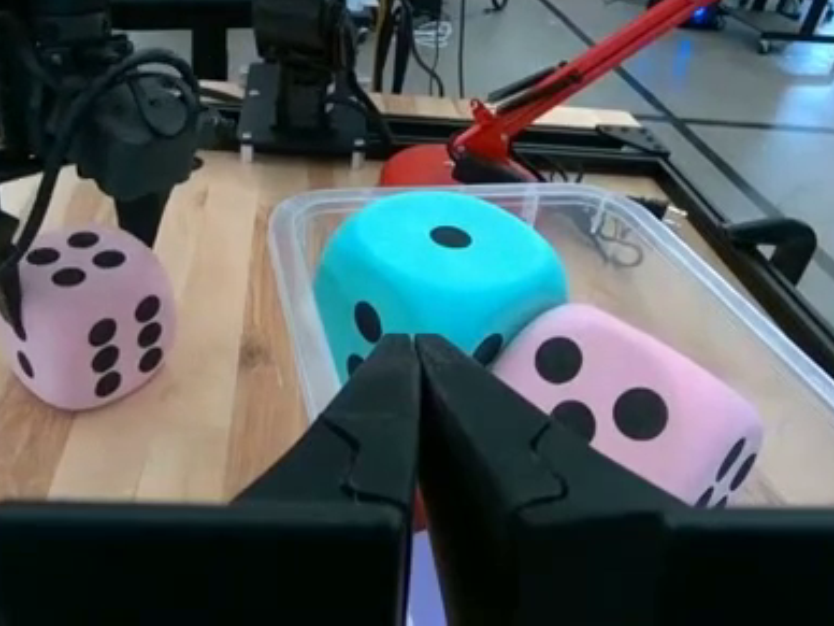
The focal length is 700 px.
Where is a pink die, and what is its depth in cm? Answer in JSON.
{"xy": [615, 386], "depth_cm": 23.3}
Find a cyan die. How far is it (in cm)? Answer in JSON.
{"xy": [439, 267], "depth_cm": 26.4}
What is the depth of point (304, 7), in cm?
60.2
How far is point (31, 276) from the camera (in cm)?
36.6
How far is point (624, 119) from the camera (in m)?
0.807
